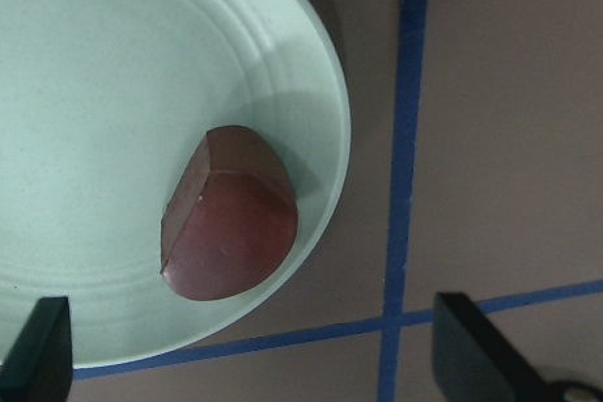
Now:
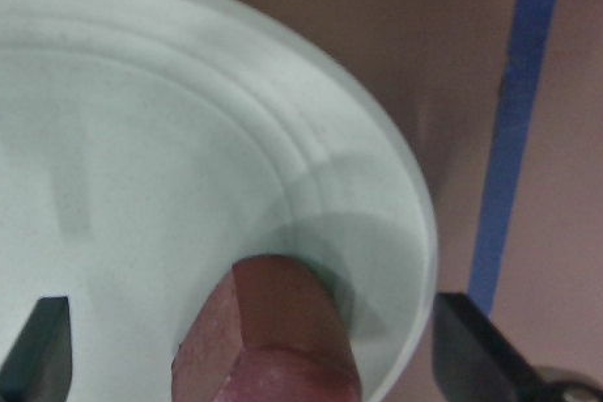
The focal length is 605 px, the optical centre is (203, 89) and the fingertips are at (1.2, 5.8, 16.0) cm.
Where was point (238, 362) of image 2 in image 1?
[207, 183]
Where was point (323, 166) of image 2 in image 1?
[271, 53]
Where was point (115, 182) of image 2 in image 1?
[122, 62]
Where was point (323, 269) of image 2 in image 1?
[275, 141]
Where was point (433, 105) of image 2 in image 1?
[352, 12]
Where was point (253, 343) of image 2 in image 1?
[218, 170]
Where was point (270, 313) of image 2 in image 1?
[231, 156]
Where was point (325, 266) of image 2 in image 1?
[276, 139]
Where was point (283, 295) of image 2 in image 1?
[242, 145]
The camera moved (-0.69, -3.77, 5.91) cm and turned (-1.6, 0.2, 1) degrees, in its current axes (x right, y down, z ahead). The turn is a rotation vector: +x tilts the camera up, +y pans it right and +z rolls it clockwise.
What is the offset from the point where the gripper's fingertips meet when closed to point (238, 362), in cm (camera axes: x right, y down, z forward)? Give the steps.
Same point in image 1: (207, 183)
Lens distortion: small
With the camera's turn undone = (207, 183) rotated by (1.6, -0.2, -1) degrees = (206, 166)
Shift in y = 166 - 362 = -196 px
Pixels from centre = 166 - 89 = 77 px
Depth = (focal length * move down - pixels from centre * move ahead) / shift = (605 * (-3.77) - 77 * 5.91) / (-196) = (-2280.85 - 455.07) / (-196) = -2735.92 / (-196) = 14.0 cm
Right of the camera = (x - centre x) * depth / focal length = (238 - 203) * 14.0 / 605 = 0.8 cm
Down from the camera = (y - centre y) * depth / focal length = (362 - 89) * 14.0 / 605 = 6.3 cm
From the fingertips = (right, down, depth) - fingertips = (0.8, 6.3, 14.0) - (1.2, 5.8, 16.0) = (-0.4, 0.5, -2.0) cm
Would the fingertips close on that exact spot? yes
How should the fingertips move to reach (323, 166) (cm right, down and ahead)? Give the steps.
Same point in image 1: (271, 53)
Lens distortion: small
With the camera's turn undone = (271, 53) rotated by (1.6, -0.2, -1) degrees = (268, 35)
Shift in y = 35 - 166 = -131 px
Pixels from centre = 35 - 89 = -54 px
Depth = (focal length * move down - pixels from centre * move ahead) / shift = (605 * (-3.77) - (-54) * 5.91) / (-131) = (-2280.85 - (-319.14)) / (-131) = -1961.71 / (-131) = 15.0 cm
Right of the camera = (x - centre x) * depth / focal length = (323 - 203) * 15.0 / 605 = 3.0 cm
Down from the camera = (y - centre y) * depth / focal length = (166 - 89) * 15.0 / 605 = 1.9 cm
From the fingertips = (right, down, depth) - fingertips = (3.0, 1.9, 15.0) - (1.2, 5.8, 16.0) = (1.8, -3.9, -1.0) cm
Would the fingertips close on that exact spot? no
